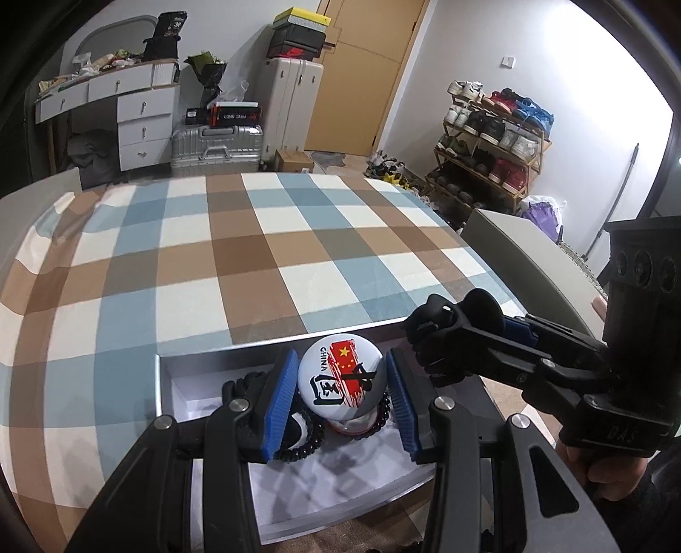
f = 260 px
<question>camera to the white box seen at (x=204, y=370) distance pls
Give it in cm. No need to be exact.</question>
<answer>Somewhere near 12 cm.</answer>
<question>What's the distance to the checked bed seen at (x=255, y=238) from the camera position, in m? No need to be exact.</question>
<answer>About 0.29 m.</answer>
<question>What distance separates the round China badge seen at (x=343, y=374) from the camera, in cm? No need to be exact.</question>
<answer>It's roughly 12 cm from the lens.</answer>
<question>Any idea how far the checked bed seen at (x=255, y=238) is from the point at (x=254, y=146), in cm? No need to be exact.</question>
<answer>Just about 112 cm.</answer>
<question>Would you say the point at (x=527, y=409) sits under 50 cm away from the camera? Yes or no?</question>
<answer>yes</answer>
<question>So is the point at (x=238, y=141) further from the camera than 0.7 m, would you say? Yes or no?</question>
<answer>yes</answer>
